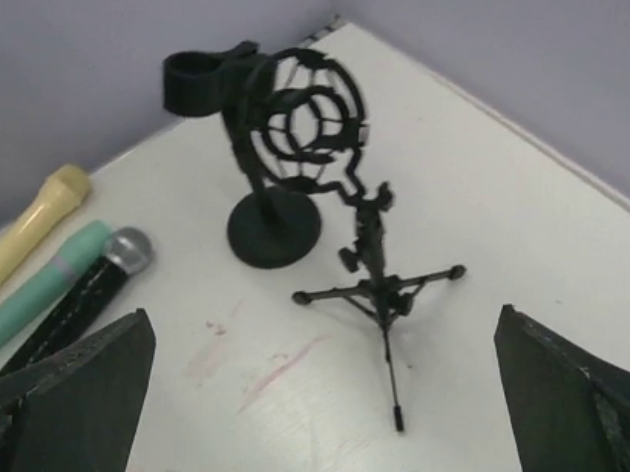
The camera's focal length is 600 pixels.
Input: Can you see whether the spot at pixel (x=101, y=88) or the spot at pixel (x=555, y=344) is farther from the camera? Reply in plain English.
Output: As for the spot at pixel (x=101, y=88) and the spot at pixel (x=555, y=344), the farther away is the spot at pixel (x=101, y=88).
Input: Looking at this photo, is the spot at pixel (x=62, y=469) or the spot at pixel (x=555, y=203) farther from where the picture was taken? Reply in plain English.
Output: Of the pair the spot at pixel (x=62, y=469) and the spot at pixel (x=555, y=203), the one farther out is the spot at pixel (x=555, y=203).
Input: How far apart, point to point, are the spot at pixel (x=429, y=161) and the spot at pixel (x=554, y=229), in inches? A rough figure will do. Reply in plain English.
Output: The straight-line distance between the spot at pixel (x=429, y=161) and the spot at pixel (x=554, y=229) is 7 inches.
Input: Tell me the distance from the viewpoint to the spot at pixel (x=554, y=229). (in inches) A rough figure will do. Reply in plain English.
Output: The camera sees the spot at pixel (x=554, y=229) at a depth of 25 inches.
